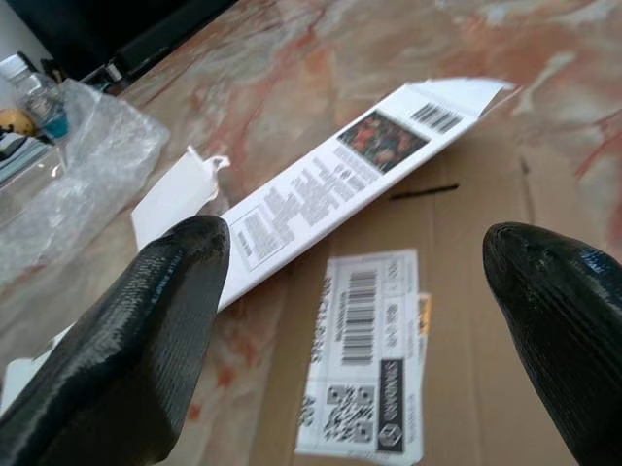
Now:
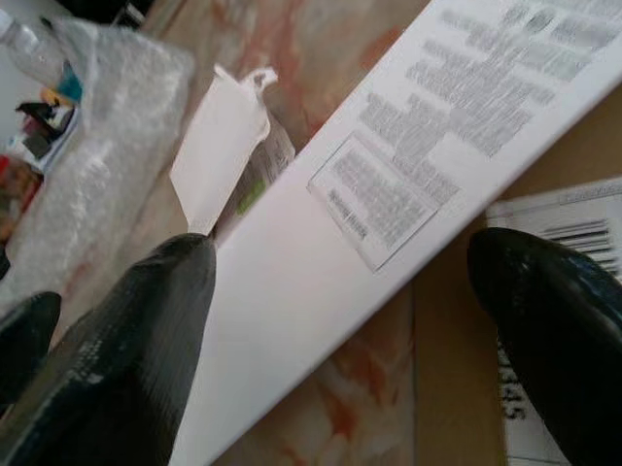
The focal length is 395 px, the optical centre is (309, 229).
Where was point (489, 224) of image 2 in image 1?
[328, 269]
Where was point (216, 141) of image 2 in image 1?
[178, 196]
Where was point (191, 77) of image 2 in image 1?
[164, 145]
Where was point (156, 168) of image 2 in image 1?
[120, 207]
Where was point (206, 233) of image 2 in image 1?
hidden
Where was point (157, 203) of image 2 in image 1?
[114, 233]
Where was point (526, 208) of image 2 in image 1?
[346, 262]
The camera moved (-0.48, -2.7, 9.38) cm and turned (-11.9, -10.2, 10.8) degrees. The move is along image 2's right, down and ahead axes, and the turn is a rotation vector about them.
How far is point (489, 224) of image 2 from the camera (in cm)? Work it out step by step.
Same point in image 1: (328, 269)
Lens distortion: small
Corrected for the turn = (328, 269) rotated by (11.9, 10.2, -10.8) degrees = (399, 176)
Disparity in x = 399 - 489 = -90 px
Pixels from centre = 399 - 309 = 90 px
Depth = (focal length * move right - pixels from centre * move ahead) / disparity = (395 * (-0.48) - 90 * 9.38) / (-90) = (-189.6 - 844.2) / (-90) = -1033.8 / (-90) = 11.5 cm
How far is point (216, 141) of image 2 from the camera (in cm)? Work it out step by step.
Same point in image 1: (178, 196)
Lens distortion: small
Corrected for the turn = (178, 196) rotated by (11.9, 10.2, -10.8) degrees = (238, 133)
Disparity in x = 238 - 216 = 22 px
Pixels from centre = 238 - 309 = -71 px
Depth = (focal length * move right - pixels from centre * move ahead) / disparity = (395 * (-0.48) - (-71) * 9.38) / 22 = (-189.6 - (-665.98)) / 22 = 476.38 / 22 = 21.7 cm
